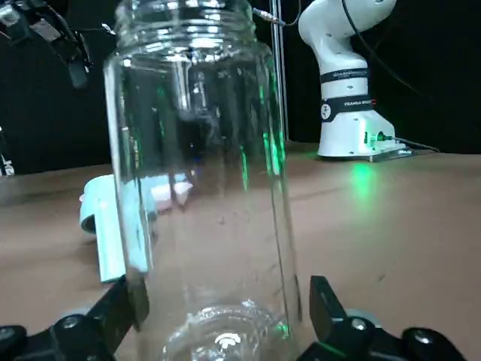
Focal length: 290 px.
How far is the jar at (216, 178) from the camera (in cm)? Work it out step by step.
Physical span ≈ 6.6 cm
Edge pixels: (116, 189), (284, 172)
Span in pixels = √((284 − 116)² + (189 − 172)²) = 169 px
Depth = focal length × physical span / span in pixels = 290 × 6.6 / 169 = 11.3 cm
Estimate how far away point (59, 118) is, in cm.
108.8
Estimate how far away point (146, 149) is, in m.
0.105
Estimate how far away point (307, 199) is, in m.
0.428
